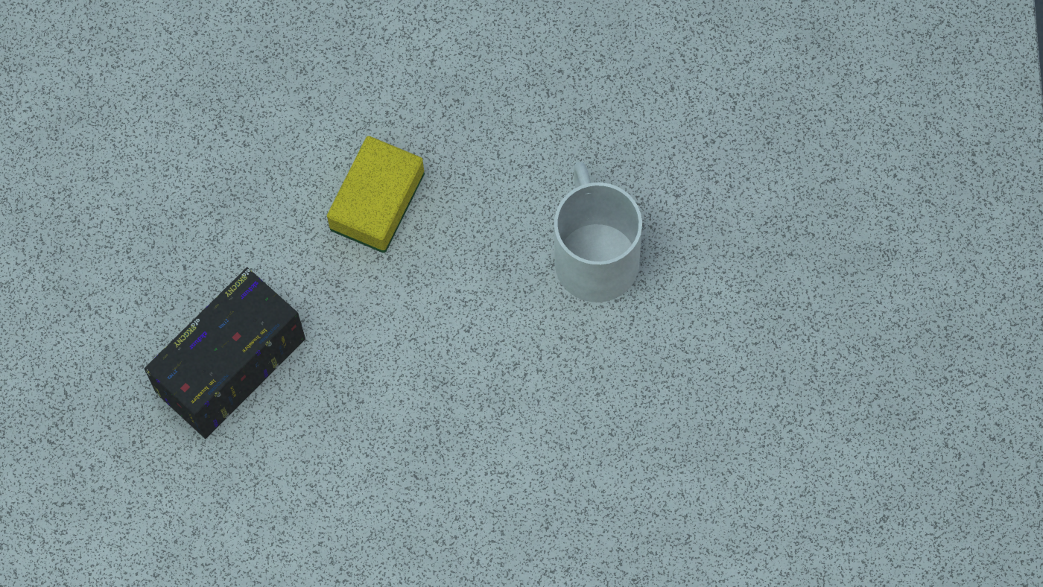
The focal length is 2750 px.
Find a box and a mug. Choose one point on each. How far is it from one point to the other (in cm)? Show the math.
Box: at (226, 352), depth: about 241.7 cm
Mug: at (597, 239), depth: about 252.4 cm
Gap across the image: about 34.4 cm
Depth gap = 252.4 - 241.7 = 10.7 cm
Straight-line distance = sqrt(gap across the image^2 + depth gap^2) = sqrt(34.4^2 + 10.7^2) = 36.0 cm
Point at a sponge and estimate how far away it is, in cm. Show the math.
Location: (375, 194)
Edge pixels: (353, 240), (399, 148)
Size in the image = sqrt((399 - 353)^2 + (240 - 148)^2) = 103 px
Real size: about 9.5 cm
Distance = focal length * real size / size in the image = 2750 * 9.5 / 103 = 253.6 cm
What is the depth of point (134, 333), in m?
2.505
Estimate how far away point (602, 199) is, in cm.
246.8
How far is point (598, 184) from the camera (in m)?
2.437
